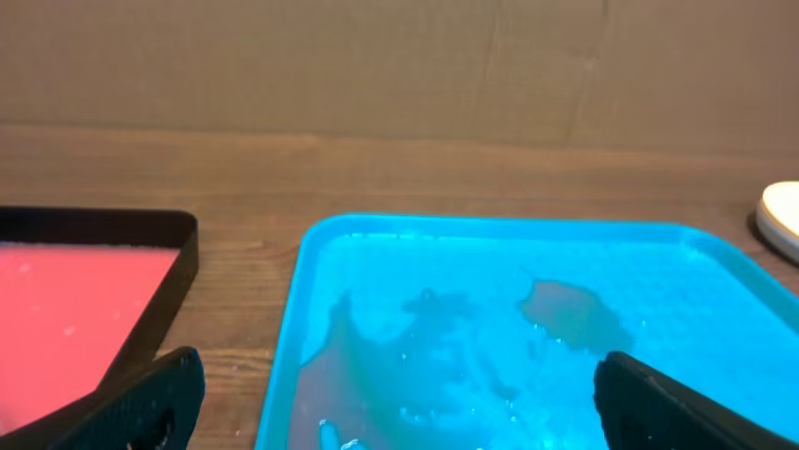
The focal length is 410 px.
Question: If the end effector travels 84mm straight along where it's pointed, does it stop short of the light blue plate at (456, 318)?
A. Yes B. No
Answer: A

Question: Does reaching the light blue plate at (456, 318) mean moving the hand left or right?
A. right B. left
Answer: A

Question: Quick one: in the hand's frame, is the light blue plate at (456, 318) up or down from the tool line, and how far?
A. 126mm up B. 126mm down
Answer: B

